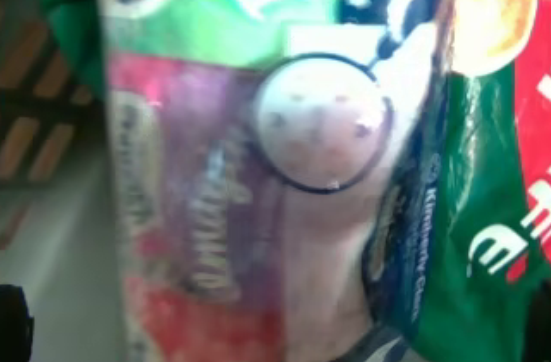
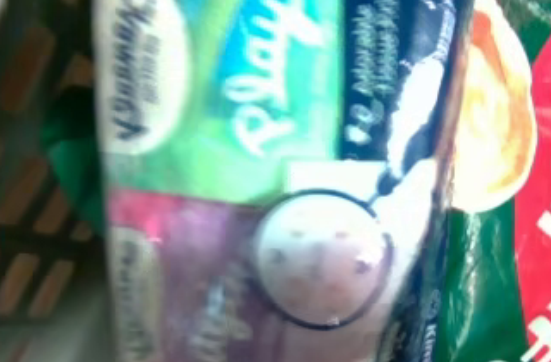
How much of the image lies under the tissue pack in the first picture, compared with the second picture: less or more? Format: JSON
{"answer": "more"}
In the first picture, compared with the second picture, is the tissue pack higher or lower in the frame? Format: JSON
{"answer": "higher"}
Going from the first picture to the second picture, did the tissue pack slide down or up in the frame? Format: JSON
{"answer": "down"}
